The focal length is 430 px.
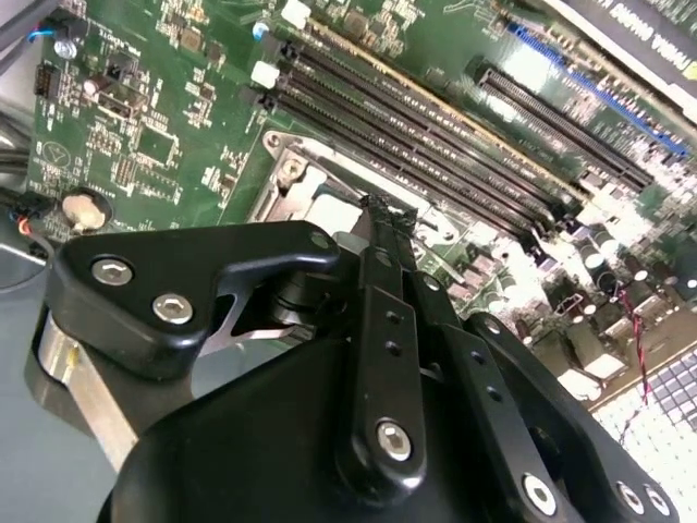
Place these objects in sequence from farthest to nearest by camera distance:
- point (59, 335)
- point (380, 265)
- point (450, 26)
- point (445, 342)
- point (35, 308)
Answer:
1. point (35, 308)
2. point (450, 26)
3. point (380, 265)
4. point (445, 342)
5. point (59, 335)

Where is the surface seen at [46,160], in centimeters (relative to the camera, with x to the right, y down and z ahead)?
(-14.0, -4.6, 19.9)

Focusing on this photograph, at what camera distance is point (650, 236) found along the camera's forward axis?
207 millimetres

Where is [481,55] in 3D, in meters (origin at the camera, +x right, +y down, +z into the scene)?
(0.052, -0.078, 0.164)

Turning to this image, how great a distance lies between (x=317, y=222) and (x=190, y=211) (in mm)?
64

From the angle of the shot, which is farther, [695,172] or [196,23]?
[695,172]

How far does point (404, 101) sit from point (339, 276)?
0.09 meters

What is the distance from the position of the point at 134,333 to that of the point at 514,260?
0.19m

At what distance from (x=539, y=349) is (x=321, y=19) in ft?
0.68

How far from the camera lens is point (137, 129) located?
0.617ft

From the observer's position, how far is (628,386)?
217 mm

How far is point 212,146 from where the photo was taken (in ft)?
0.63

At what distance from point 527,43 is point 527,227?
8.4 cm

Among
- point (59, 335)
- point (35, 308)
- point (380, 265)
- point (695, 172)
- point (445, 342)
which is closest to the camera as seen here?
point (59, 335)

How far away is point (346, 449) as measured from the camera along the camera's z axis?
2.41 inches

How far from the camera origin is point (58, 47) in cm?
16.8

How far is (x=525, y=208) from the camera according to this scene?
0.20 meters

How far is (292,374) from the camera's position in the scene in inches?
2.98

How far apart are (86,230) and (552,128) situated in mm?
220

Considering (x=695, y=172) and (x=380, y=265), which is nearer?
(x=380, y=265)

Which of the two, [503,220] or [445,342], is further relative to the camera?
[503,220]

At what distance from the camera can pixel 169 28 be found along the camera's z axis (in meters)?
0.16

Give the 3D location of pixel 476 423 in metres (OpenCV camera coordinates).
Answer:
(0.022, 0.028, 0.074)
